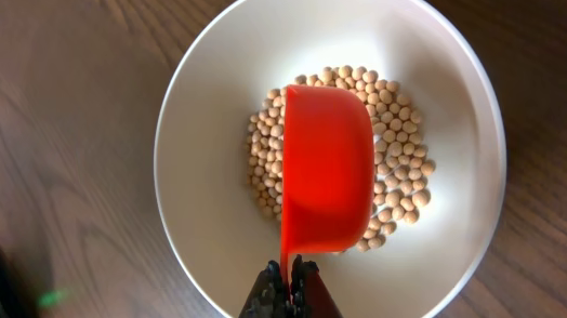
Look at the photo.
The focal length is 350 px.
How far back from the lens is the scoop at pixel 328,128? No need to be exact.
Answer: About 10 cm.
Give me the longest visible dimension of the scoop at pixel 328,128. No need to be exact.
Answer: About 5 cm.
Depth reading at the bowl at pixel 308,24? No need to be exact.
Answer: About 18 cm.
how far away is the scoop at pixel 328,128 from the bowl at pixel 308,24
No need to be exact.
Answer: About 11 cm.
